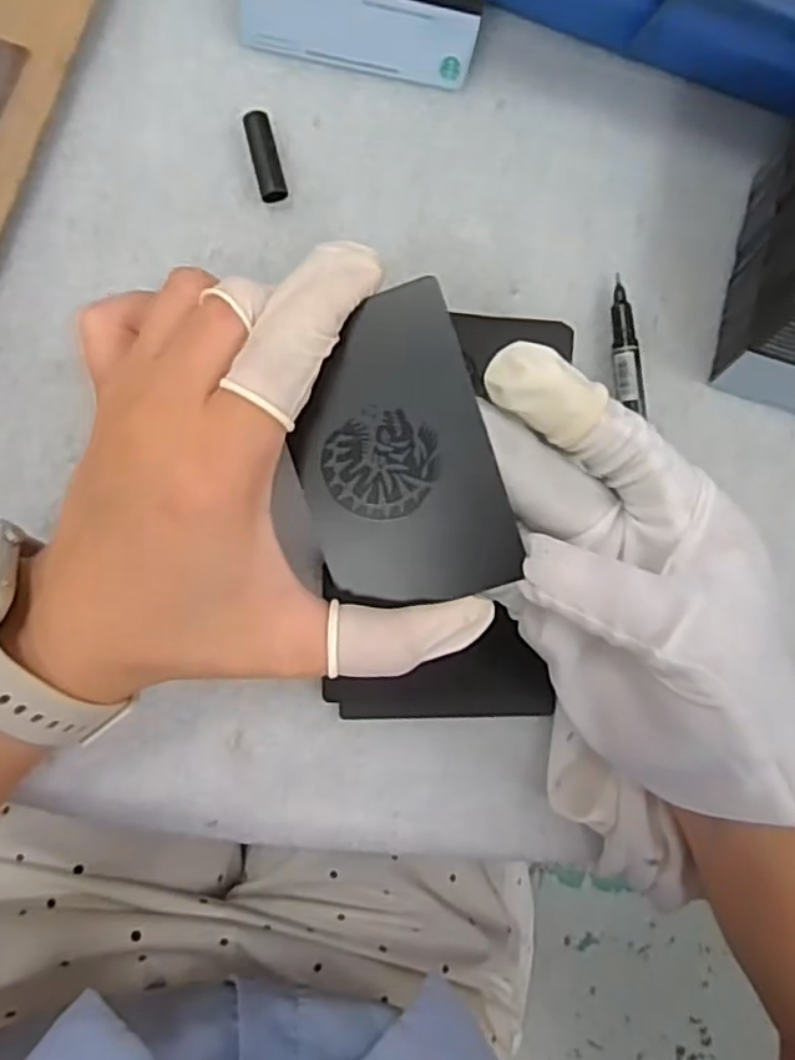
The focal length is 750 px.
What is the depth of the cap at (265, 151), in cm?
27.8
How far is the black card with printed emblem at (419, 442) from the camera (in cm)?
20.9
